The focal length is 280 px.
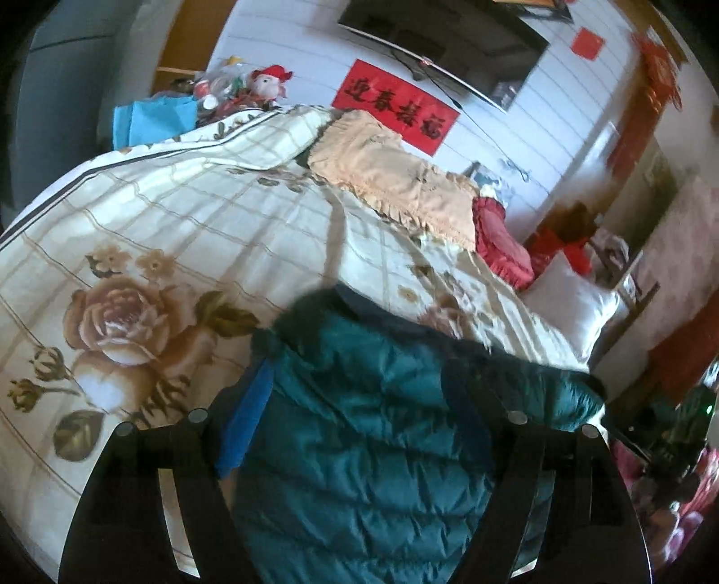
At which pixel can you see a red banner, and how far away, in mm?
[396,107], 943 mm

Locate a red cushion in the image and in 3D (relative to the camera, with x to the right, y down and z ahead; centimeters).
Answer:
[499,242], at (54.5, -19.4, 93.7)

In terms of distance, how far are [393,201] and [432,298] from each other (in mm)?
470

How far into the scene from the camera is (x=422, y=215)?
87.4 centimetres

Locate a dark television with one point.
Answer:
(444, 40)

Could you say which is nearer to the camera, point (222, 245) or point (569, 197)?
point (222, 245)

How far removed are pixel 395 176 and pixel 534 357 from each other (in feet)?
2.25

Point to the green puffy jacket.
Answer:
(359, 449)

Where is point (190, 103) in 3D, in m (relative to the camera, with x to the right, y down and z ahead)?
(-0.487, -0.563, 0.564)

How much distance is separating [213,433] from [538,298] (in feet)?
3.70

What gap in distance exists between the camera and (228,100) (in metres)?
0.70

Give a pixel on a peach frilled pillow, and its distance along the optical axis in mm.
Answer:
(396,175), 856 mm

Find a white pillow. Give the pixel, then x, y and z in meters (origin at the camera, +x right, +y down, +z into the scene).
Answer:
(571, 309), at (0.800, 0.059, 0.797)

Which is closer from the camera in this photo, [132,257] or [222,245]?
[132,257]

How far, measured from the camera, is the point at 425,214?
2.870 ft

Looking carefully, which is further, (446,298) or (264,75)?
(264,75)

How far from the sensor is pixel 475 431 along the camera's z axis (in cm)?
7.4

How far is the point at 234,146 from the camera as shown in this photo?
0.63 meters

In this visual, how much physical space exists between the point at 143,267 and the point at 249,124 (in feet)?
2.08

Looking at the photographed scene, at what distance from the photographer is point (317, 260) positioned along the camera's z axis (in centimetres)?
42.9

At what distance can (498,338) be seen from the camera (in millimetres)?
521

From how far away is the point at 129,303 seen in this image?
0.23 metres

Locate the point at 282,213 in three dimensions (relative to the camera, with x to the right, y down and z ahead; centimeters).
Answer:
(-13.5, -14.9, 48.2)
